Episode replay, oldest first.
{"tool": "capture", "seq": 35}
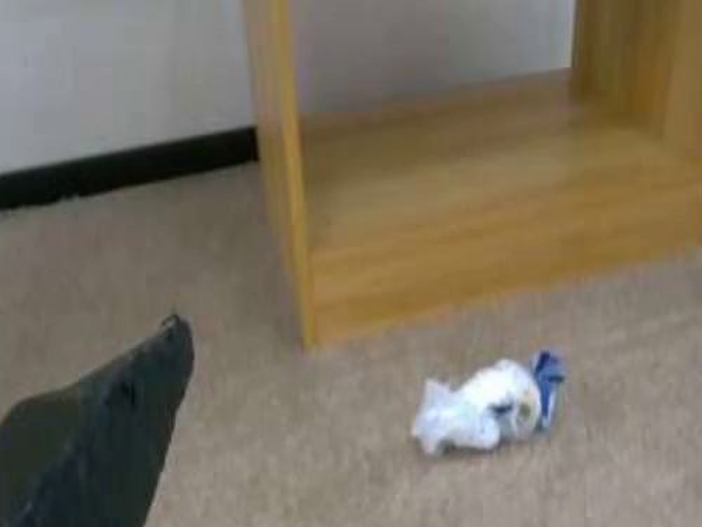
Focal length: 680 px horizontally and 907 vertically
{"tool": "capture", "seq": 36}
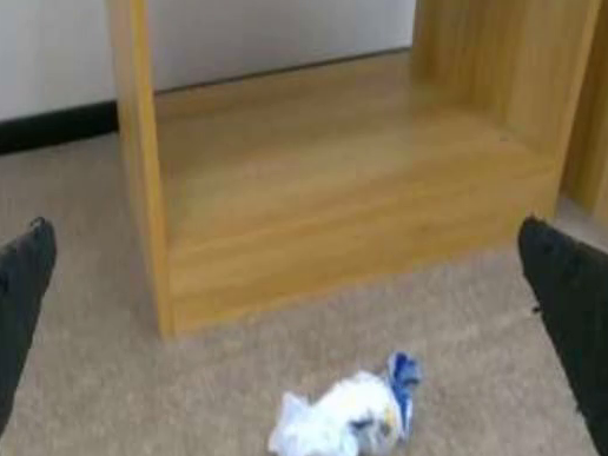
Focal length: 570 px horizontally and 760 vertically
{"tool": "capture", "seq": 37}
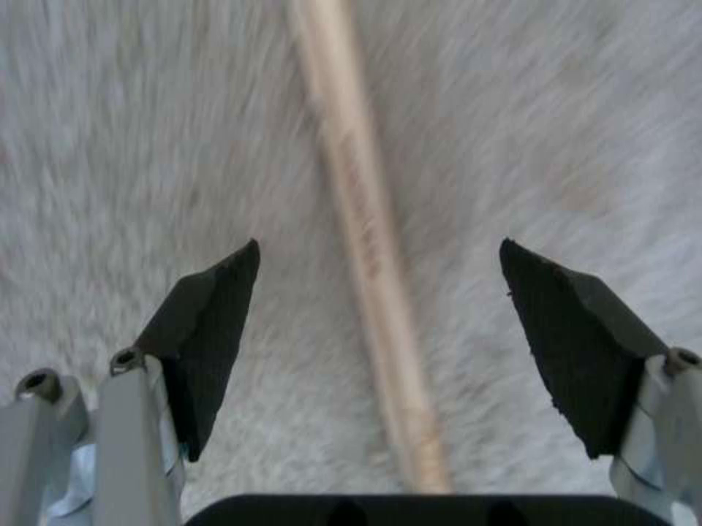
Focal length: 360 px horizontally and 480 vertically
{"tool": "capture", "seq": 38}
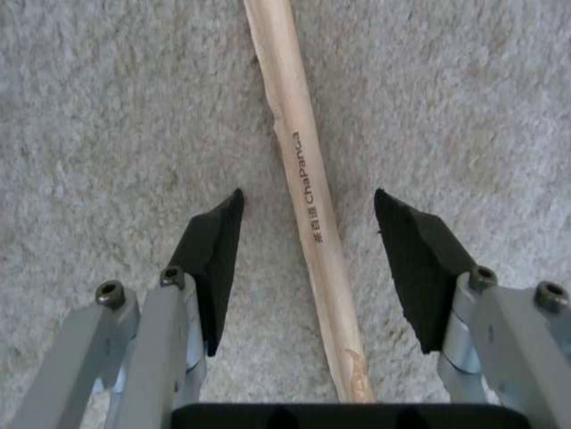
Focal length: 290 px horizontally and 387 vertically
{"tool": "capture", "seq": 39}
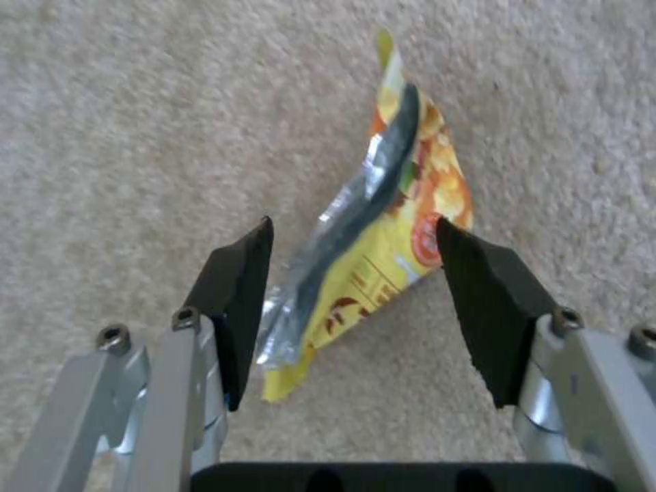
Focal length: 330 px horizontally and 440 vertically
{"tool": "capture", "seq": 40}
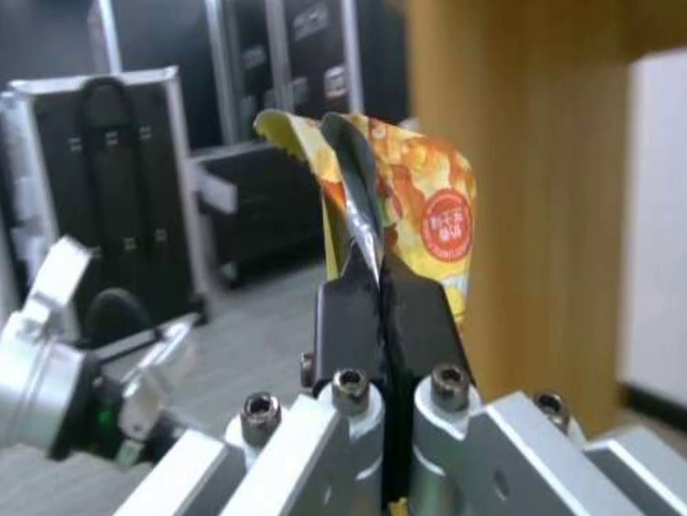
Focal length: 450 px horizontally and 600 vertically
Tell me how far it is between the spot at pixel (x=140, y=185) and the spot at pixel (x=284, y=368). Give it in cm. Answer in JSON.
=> {"estimate_cm": 77.2}
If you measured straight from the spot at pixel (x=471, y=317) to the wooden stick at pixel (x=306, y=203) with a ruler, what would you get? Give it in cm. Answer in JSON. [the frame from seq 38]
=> {"estimate_cm": 6.6}
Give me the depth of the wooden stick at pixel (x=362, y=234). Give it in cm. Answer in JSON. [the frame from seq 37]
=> {"estimate_cm": 12.6}
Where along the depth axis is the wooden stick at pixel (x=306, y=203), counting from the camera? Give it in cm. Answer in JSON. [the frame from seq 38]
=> {"estimate_cm": 12.1}
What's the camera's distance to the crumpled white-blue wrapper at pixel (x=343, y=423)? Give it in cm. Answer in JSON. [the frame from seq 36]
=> {"estimate_cm": 55.0}
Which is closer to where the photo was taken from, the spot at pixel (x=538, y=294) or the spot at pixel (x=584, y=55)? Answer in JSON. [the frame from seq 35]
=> {"estimate": "spot at pixel (x=538, y=294)"}
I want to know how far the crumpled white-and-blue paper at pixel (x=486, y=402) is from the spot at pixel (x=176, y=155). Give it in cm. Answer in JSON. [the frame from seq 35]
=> {"estimate_cm": 73.8}
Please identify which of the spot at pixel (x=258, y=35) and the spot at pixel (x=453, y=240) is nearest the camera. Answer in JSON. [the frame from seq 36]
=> {"estimate": "spot at pixel (x=453, y=240)"}
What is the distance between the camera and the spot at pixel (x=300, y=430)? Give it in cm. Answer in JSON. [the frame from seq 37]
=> {"estimate_cm": 14.3}
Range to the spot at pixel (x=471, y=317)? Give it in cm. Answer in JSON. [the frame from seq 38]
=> {"estimate_cm": 7.4}
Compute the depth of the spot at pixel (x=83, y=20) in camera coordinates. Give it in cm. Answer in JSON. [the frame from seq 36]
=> {"estimate_cm": 97.2}
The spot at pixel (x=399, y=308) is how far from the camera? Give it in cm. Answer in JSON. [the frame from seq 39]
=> {"estimate_cm": 14.5}
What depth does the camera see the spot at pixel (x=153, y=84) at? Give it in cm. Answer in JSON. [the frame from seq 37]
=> {"estimate_cm": 11.1}
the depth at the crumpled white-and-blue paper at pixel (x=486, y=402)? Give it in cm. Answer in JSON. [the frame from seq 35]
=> {"estimate_cm": 65.2}
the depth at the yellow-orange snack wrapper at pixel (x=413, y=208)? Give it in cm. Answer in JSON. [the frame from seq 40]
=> {"estimate_cm": 15.1}
